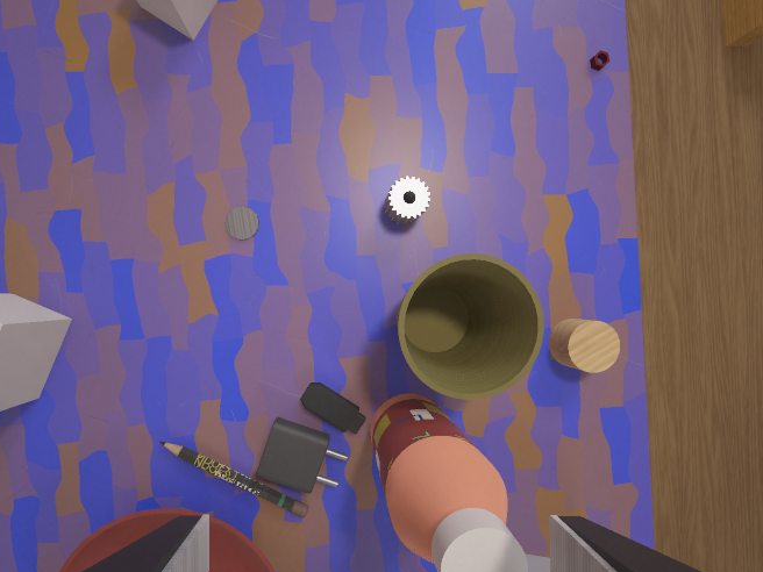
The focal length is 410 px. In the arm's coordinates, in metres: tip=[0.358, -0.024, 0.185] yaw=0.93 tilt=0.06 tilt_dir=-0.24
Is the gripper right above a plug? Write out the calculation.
Plug: pixel (333, 408)
Spot straight below the gripper: (355, 405)
Gap right in the picture: about -0.015 m
Gap up in the picture: about -0.001 m
Picture right, in the arm's axes = (cos(yaw), sin(yaw)) = (cos(0.93), sin(0.93)) = (0.598, 0.802)
Picture up, in the arm's axes = (-sin(yaw), cos(yaw)) = (-0.802, 0.598)
Move = gap right * picture right + gap up * picture up = -0.015 * (0.598, 0.802) + (-0.001) * (-0.802, 0.598) = (-0.008, -0.013) m
New position = tip + move = (0.358, -0.024) + (-0.008, -0.013) = (0.350, -0.037) m
Length of the move = sqrt((-0.008)^2 + (-0.013)^2) = 0.015 m
Lined up (within 0.02 m)? 0.015 < 0.02, so yes
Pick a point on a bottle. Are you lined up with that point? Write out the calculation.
Bottle: pixel (448, 503)
Spot straight below the gripper: (355, 405)
Gap right in the picture: about 0.030 m
Gap up in the picture: about -0.007 m
Picture right, in the arm's axes = (cos(yaw), sin(yaw)) = (cos(0.93), sin(0.93)) = (0.598, 0.802)
Picture up, in the arm's axes = (-sin(yaw), cos(yaw)) = (-0.802, 0.598)
Move = gap right * picture right + gap up * picture up = 0.030 * (0.598, 0.802) + (-0.007) * (-0.802, 0.598) = (0.024, 0.020) m
New position = tip + move = (0.358, -0.024) + (0.024, 0.020) = (0.382, -0.004) m
Length of the move = sqrt(0.024^2 + 0.020^2) = 0.031 m
Lined up (within 0.02 m)? 0.031 >= 0.02, so no
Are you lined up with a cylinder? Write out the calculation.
Cylinder: pixel (584, 344)
Spot straight below the gripper: (355, 405)
Gap right in the picture: about 0.144 m
Gap up in the picture: about 0.043 m
Picture right, in the arm's axes = (cos(yaw), sin(yaw)) = (cos(0.93), sin(0.93)) = (0.598, 0.802)
Picture up, in the arm's axes = (-sin(yaw), cos(yaw)) = (-0.802, 0.598)
Move = gap right * picture right + gap up * picture up = 0.144 * (0.598, 0.802) + 0.043 * (-0.802, 0.598) = (0.052, 0.141) m
New position = tip + move = (0.358, -0.024) + (0.052, 0.141) = (0.410, 0.117) m
Length of the move = sqrt(0.052^2 + 0.141^2) = 0.150 m
Lined up (within 0.02 m)? 0.150 >= 0.02, so no
